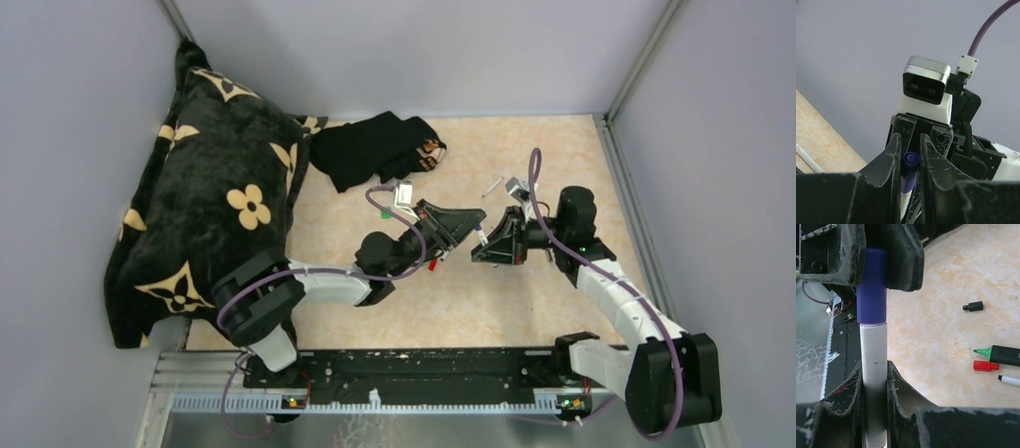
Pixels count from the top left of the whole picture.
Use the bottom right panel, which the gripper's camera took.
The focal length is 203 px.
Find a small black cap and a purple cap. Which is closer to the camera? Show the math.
Small black cap: at (972, 306), depth ≈ 36.1 cm
Purple cap: at (872, 285), depth ≈ 8.2 cm
Compare the depths: 8.2 < 36.1
Closer to the camera: purple cap
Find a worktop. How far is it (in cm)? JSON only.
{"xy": [947, 331], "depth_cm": 37.6}
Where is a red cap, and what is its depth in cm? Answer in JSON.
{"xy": [981, 365], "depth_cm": 30.1}
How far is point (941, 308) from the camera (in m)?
0.410
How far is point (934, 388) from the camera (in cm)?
33.2
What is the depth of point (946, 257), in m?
0.479
